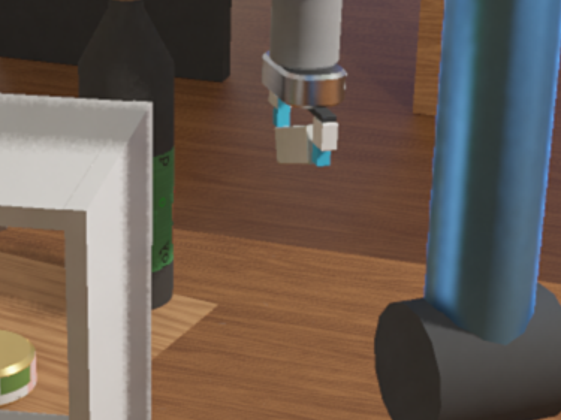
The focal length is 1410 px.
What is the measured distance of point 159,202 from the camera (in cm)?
131.0

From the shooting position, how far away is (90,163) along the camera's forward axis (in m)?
0.908

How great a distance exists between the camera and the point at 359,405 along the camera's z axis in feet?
3.912

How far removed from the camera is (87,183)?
0.875 m

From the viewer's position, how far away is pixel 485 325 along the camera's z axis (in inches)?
38.28

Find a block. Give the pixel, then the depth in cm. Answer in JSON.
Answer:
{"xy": [293, 144], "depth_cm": 126.2}

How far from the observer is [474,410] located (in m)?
0.978

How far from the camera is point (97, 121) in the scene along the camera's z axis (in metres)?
0.986
